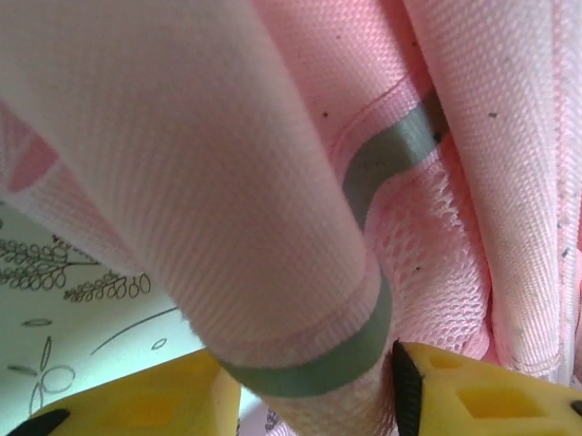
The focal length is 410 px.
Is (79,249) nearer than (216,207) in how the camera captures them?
No

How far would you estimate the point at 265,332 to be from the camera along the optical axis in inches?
2.63

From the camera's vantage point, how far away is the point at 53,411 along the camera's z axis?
0.066m

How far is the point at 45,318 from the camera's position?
0.300 ft

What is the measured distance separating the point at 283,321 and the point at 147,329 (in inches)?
2.23

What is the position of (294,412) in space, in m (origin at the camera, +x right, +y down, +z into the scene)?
(0.001, 0.035, 0.074)

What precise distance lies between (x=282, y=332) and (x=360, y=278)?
0.015 m

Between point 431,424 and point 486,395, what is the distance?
0.041 feet

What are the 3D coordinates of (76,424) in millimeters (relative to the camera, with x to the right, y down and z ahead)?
(-32, 31, 63)

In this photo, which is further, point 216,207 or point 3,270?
point 3,270

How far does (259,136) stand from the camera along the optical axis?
55 millimetres

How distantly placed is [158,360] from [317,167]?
79 mm

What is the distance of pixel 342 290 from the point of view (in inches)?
2.58

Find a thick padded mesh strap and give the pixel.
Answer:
(318, 326)

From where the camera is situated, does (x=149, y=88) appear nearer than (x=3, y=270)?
Yes

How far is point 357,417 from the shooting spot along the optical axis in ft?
0.251

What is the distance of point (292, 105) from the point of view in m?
0.058

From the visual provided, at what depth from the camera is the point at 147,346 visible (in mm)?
109
